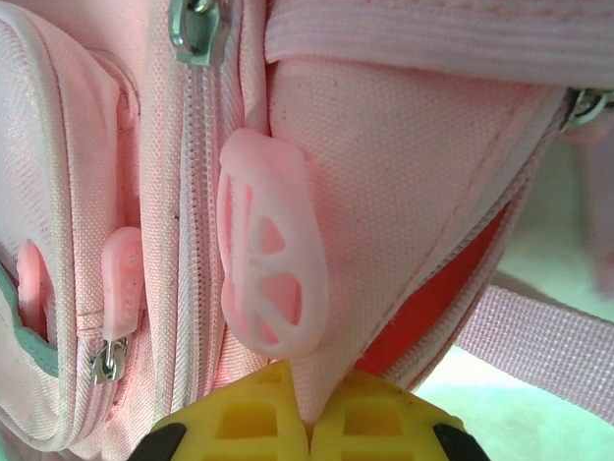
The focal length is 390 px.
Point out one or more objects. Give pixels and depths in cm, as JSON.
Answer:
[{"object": "oval pink rubber tag", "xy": [270, 255], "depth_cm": 7.0}]

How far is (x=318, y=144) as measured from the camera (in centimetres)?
7.1

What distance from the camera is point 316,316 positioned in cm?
7.0

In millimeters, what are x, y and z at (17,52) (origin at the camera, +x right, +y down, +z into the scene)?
(-73, -44, 97)

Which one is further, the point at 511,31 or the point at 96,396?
the point at 96,396

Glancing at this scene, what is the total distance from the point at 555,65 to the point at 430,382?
0.110 meters

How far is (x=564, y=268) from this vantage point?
0.102 metres

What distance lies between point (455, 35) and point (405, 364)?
0.064m

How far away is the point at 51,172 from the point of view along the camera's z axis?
10.1cm

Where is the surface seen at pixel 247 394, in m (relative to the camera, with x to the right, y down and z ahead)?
(-0.011, 0.031, 0.073)

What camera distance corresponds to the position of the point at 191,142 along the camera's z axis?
0.078m

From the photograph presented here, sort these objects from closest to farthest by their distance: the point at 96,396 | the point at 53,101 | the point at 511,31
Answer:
the point at 511,31 < the point at 53,101 < the point at 96,396

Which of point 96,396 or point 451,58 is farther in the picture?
point 96,396

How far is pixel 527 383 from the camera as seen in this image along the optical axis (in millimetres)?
115

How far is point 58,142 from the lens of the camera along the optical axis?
100mm

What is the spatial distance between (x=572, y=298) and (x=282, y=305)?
3.27 inches

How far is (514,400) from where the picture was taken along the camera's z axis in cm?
11.9

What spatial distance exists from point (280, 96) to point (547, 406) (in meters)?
0.117
